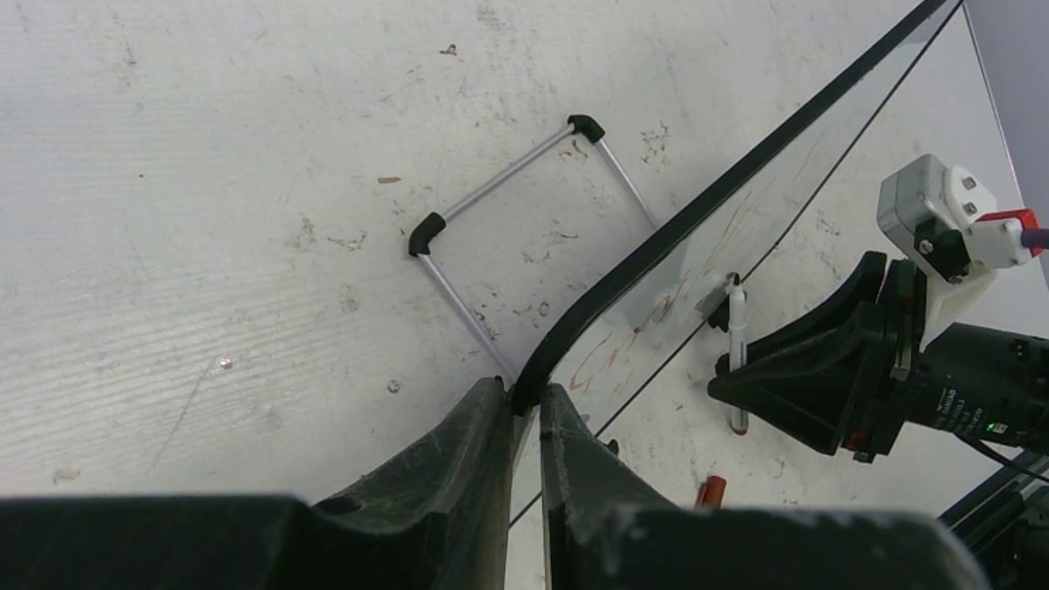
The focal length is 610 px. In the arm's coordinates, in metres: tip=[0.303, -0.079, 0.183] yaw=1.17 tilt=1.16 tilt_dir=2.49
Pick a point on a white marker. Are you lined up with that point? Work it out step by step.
White marker: pixel (739, 421)
Spot straight below the gripper: (360, 420)
Error right in the image: about 0.247 m
Error up in the image: about 0.008 m
Image right, in the arm's axes = (cos(yaw), sin(yaw)) = (cos(1.17), sin(1.17)) = (0.390, 0.921)
Image up, in the arm's axes = (-sin(yaw), cos(yaw)) = (-0.921, 0.390)
Move = error right * image right + error up * image up = 0.247 * (0.390, 0.921) + 0.008 * (-0.921, 0.390) = (0.089, 0.231) m
Goal = tip + move = (0.303, -0.079) + (0.089, 0.231) = (0.392, 0.152) m
Length of the move = sqrt(0.089^2 + 0.231^2) = 0.248 m
Lined up (within 0.02 m)? 0.248 >= 0.02, so no
